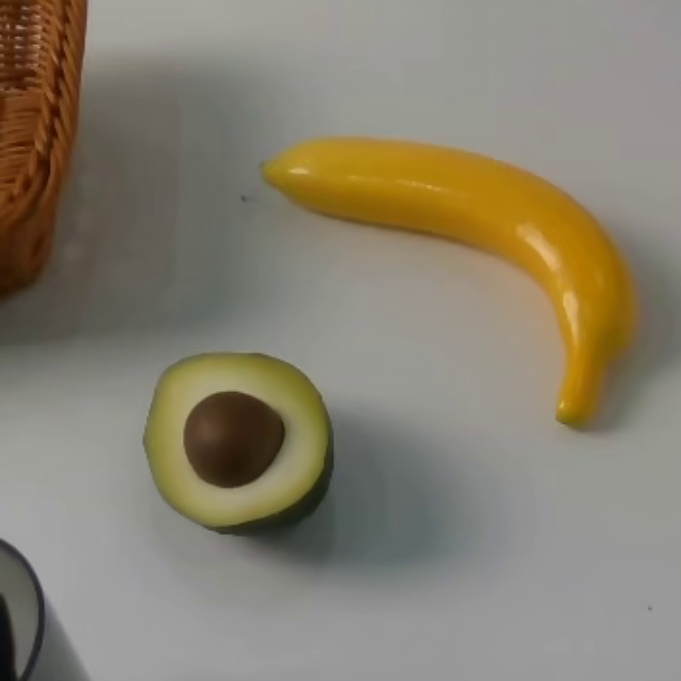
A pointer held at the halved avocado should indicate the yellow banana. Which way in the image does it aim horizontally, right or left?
right
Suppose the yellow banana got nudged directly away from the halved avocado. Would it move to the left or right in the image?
right
